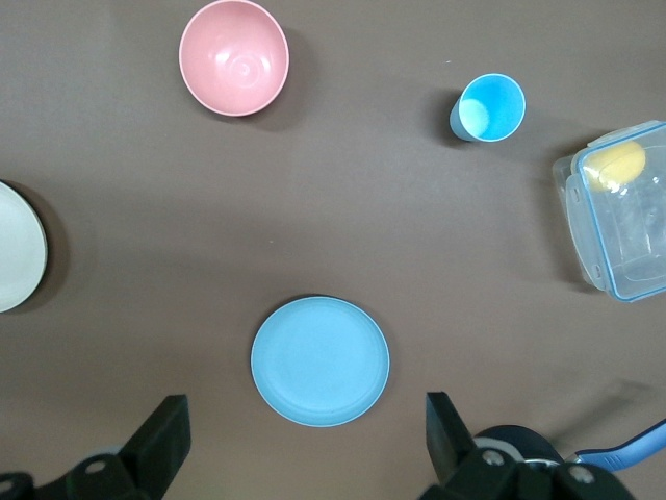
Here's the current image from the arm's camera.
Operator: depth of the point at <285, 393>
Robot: Approx. 609 mm.
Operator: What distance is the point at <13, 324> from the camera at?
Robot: Approx. 605 mm.
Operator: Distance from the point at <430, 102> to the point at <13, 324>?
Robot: Approx. 695 mm.
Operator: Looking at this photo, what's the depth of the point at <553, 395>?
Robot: Approx. 606 mm.
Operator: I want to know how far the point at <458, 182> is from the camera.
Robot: Approx. 560 mm.
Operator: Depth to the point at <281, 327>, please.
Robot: Approx. 593 mm.
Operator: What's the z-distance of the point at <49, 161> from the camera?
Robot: Approx. 567 mm.
